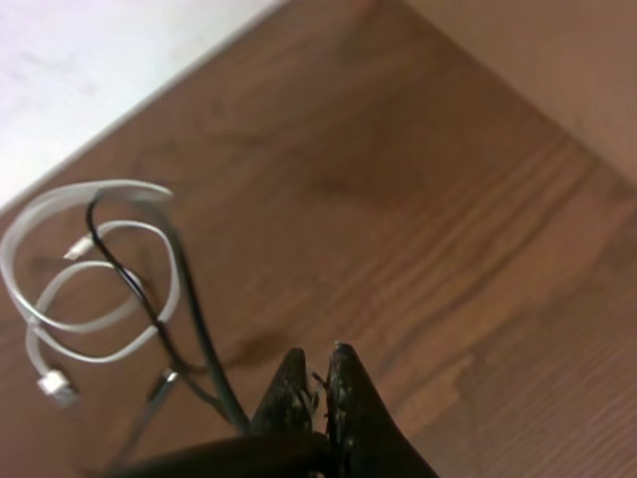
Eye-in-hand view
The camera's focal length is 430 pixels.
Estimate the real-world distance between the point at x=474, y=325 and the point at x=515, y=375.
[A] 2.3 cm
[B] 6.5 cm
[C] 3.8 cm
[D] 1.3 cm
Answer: [C]
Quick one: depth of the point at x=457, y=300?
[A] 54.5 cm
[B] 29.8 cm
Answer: [B]
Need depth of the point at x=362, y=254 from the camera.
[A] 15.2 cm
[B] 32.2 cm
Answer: [B]
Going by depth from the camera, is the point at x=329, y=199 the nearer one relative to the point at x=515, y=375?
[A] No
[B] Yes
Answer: [A]
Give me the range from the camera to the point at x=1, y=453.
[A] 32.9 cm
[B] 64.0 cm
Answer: [A]
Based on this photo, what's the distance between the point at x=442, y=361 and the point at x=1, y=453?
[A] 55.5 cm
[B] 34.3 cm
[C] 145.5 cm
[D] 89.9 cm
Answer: [B]
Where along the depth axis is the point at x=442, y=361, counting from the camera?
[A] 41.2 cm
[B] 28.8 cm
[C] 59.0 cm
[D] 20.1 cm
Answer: [B]
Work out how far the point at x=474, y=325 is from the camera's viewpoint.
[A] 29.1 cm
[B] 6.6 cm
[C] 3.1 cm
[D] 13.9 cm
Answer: [A]
